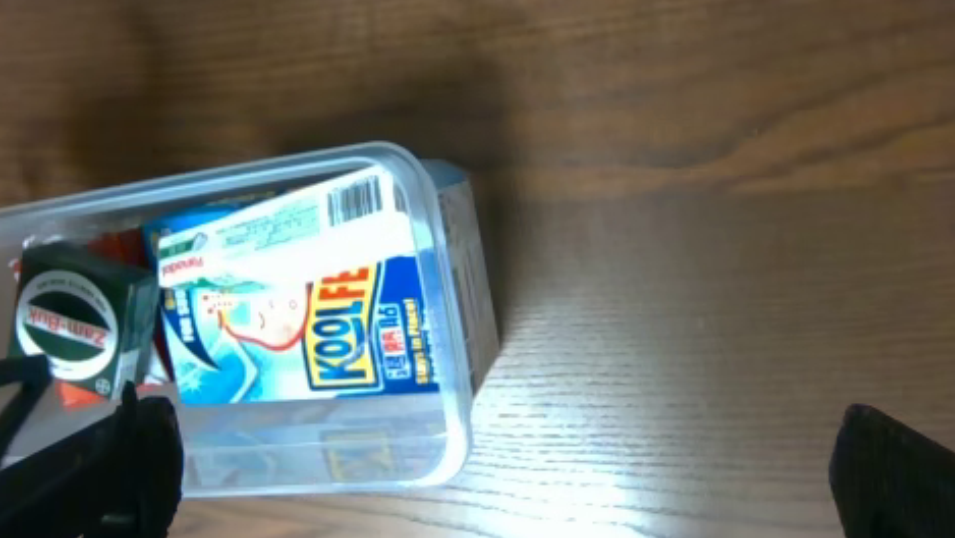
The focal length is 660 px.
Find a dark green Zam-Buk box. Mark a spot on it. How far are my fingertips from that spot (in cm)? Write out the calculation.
Where the fingertips would meet: pixel (503, 456), depth ≈ 9.5 cm
Dark green Zam-Buk box: pixel (88, 296), depth ≈ 31.8 cm
Ahead = object depth - fingertip depth = 31.8 - 9.5 = 22.3 cm
Right of the fingertips ≈ -20.2 cm
Down from the fingertips ≈ 0.6 cm
Distance = √(ahead² + right² + down²) = √(22.3² + (-20.2)² + 0.6²) = 30.1 cm
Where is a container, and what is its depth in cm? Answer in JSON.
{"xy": [355, 443], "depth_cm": 30.9}
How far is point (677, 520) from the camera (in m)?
0.331
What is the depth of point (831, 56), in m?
0.287
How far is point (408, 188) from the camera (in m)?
0.239
